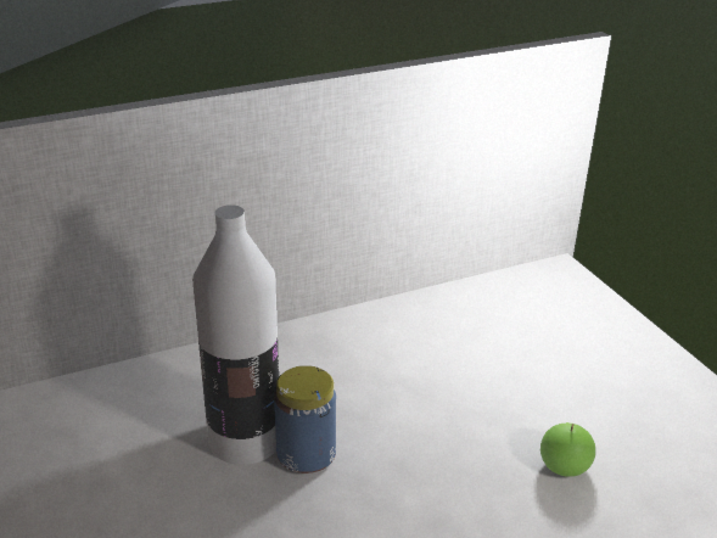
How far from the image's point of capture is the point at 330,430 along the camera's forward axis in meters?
1.048

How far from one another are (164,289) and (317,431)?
1.037 ft

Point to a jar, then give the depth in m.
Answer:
[306,419], 1.020 m

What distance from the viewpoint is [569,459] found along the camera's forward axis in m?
1.043

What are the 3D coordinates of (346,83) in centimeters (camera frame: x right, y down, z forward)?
(-1.5, -23.2, 117.8)

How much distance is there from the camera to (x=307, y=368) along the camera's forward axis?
1.058m

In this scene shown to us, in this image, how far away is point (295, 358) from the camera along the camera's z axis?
49.39 inches

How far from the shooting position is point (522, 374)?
4.052ft

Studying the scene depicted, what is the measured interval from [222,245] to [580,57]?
0.632m

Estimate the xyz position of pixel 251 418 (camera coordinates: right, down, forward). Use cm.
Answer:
(-12.1, 16.8, 104.6)

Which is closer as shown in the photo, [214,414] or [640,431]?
[214,414]

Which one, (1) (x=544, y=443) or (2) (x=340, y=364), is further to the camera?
(2) (x=340, y=364)

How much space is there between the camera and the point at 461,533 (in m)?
1.000

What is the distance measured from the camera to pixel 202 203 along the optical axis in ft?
3.860

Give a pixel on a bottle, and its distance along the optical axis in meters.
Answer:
(237, 342), 0.987 meters

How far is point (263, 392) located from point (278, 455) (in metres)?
0.090

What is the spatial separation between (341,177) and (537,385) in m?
0.375

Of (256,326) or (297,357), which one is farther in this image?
(297,357)

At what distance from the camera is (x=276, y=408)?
103.6 centimetres
